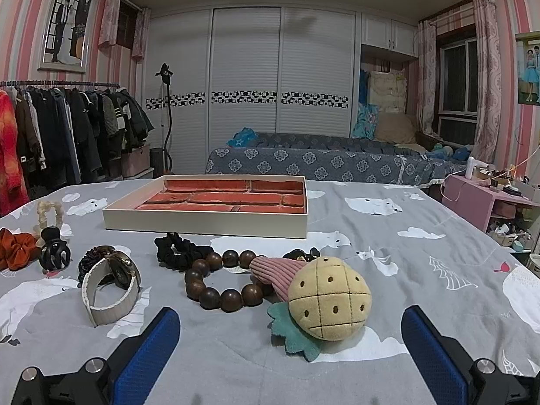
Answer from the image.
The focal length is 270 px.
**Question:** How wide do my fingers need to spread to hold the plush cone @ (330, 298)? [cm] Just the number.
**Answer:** 6.0

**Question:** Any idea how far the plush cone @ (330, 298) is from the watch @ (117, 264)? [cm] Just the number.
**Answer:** 20.7

